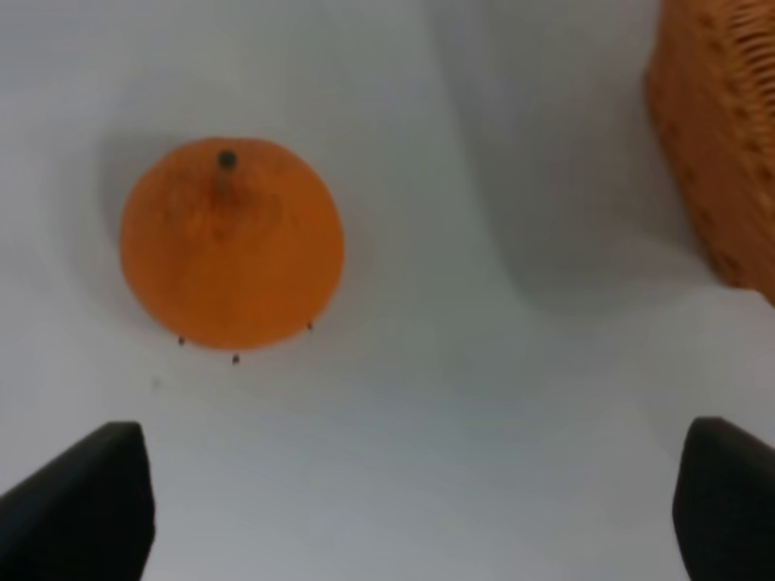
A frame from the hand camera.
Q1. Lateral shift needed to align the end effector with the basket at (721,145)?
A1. The left/right displacement of the basket at (721,145) relative to the tool tip is 11.1 cm to the right.

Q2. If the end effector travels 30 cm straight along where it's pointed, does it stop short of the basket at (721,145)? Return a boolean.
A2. false

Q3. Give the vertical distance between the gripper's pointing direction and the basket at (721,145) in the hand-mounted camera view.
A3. In the tool frame, the up-or-down offset from the tool line to the basket at (721,145) is 2.3 cm up.

